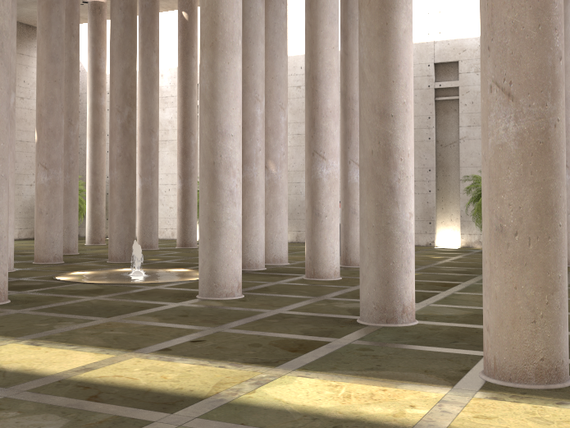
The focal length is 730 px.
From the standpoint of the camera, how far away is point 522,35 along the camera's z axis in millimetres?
6916

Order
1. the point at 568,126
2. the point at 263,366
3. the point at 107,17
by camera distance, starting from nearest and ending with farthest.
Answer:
the point at 263,366 < the point at 568,126 < the point at 107,17

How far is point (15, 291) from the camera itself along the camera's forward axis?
47.1 feet

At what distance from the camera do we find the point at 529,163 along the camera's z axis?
22.7 ft

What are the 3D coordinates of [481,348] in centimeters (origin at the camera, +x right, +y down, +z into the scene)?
(233, 159, 878)

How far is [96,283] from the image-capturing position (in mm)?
15633

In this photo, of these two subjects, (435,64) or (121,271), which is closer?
(121,271)

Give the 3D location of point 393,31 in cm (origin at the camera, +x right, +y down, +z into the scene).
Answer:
(155, -260, 1031)

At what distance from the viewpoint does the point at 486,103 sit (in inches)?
283

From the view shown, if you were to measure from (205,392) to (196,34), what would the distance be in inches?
925

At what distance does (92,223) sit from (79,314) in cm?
1962

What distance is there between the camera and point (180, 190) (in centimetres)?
2829

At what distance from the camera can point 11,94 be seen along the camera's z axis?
18.4m

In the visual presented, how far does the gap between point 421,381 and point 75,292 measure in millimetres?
8911

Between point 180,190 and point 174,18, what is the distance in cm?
1073

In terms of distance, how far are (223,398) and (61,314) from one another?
5.68m

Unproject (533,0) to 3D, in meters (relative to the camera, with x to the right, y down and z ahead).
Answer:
(2.37, -2.03, 6.89)

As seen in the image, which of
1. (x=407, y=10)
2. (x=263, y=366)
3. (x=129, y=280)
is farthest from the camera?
(x=129, y=280)

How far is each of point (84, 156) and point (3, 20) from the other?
82.3 ft

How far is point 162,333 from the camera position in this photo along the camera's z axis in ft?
31.8

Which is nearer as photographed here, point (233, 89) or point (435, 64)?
point (233, 89)

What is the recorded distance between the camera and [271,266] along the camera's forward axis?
2005cm

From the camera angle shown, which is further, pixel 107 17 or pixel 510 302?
pixel 107 17
